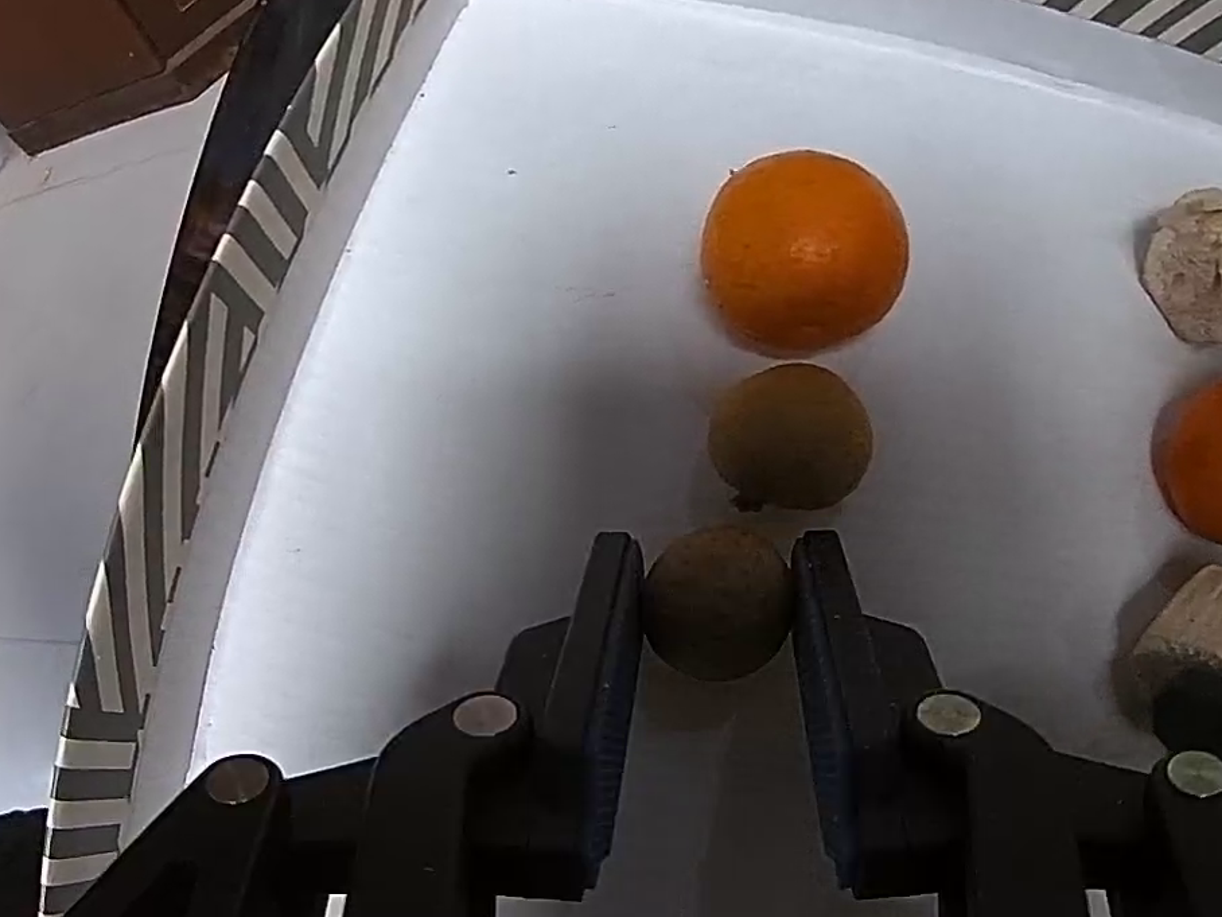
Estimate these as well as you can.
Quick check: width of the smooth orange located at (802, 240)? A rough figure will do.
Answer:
approx. 3 cm
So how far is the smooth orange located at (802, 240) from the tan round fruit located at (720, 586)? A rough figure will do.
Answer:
approx. 5 cm
